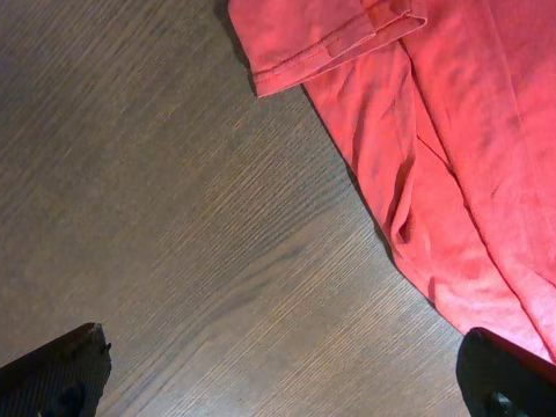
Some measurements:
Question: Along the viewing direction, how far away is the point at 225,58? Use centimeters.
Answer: roughly 25 cm

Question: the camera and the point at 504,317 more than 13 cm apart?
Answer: yes

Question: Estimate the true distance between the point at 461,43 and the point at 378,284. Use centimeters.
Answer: roughly 18 cm

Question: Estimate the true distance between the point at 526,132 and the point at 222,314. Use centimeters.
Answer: roughly 26 cm

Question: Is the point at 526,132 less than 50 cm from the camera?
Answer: yes

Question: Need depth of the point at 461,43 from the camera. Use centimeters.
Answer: roughly 25 cm

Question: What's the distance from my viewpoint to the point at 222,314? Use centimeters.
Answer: roughly 29 cm

